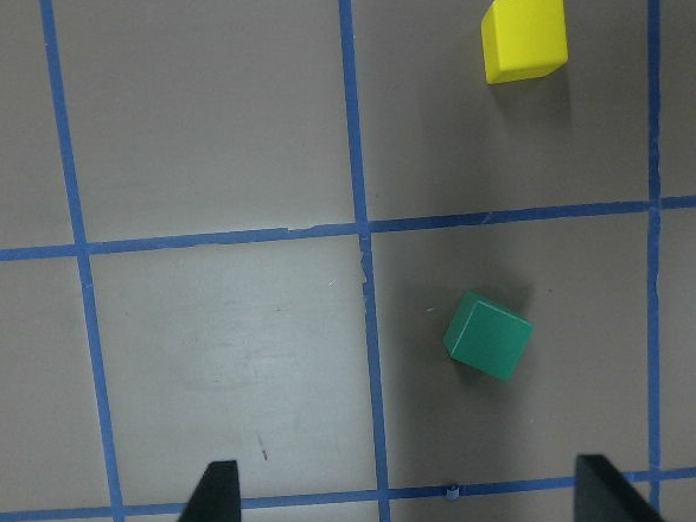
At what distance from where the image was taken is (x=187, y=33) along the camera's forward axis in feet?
1.446

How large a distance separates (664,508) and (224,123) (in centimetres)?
51.2

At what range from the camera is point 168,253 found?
18.59 inches

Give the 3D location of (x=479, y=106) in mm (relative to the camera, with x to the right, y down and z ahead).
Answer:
(105, -123, 440)

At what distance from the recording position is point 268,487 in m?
0.502

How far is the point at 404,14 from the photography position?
43.1 centimetres

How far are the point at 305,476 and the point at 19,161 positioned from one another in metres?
0.361

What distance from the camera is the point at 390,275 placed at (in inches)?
18.36

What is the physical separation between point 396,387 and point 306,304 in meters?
0.107

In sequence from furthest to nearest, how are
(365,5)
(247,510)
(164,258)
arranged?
(247,510), (164,258), (365,5)

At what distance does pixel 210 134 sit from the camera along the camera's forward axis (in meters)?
0.454

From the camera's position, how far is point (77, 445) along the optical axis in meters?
0.504

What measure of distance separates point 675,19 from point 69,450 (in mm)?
623

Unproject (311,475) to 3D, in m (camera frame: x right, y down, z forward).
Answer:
(-0.033, 0.193, 0.498)

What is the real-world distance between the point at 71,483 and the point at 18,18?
0.398 meters

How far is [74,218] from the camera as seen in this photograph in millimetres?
471

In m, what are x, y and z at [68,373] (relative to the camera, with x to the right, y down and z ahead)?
(-0.245, 0.098, 0.493)

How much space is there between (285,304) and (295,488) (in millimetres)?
171

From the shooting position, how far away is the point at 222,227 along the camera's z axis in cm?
46.7

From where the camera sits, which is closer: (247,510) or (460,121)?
(460,121)

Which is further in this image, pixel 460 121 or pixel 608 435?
pixel 608 435

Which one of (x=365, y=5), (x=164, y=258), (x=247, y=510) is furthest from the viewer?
(x=247, y=510)
